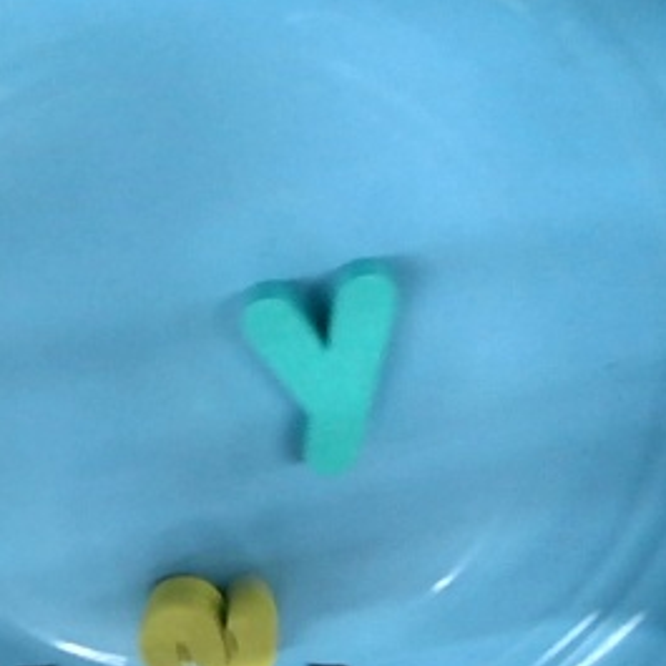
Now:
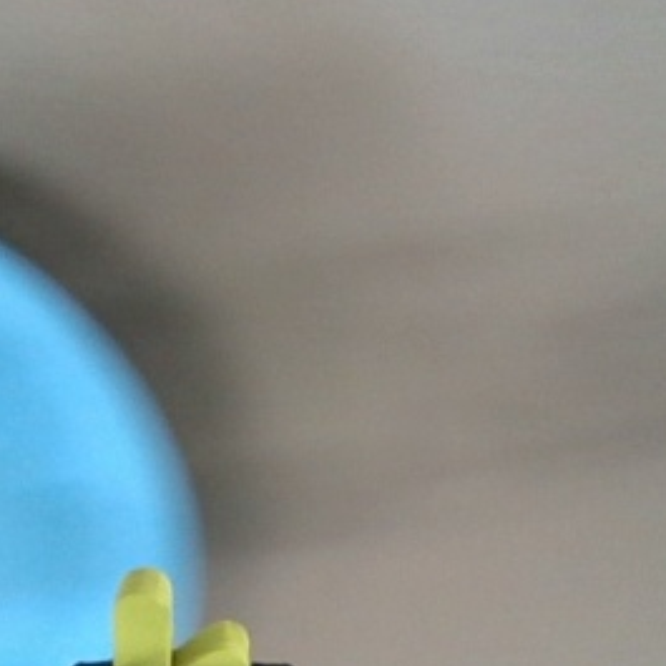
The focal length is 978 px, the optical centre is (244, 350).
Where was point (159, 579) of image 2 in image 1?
moved
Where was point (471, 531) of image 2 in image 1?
out of view
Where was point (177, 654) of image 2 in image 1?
moved
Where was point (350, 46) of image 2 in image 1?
out of view
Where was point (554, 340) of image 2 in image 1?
out of view
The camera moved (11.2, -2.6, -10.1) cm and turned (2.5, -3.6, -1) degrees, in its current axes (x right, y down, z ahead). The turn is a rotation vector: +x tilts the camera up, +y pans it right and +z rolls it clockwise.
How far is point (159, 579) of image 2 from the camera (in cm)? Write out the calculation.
Match in image 1: it moved, so can't triangulate
Depth ≈ 14.7 cm
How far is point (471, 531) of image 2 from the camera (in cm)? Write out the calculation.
Match in image 1: out of view, so can't triangulate
Depth ≈ 25.9 cm
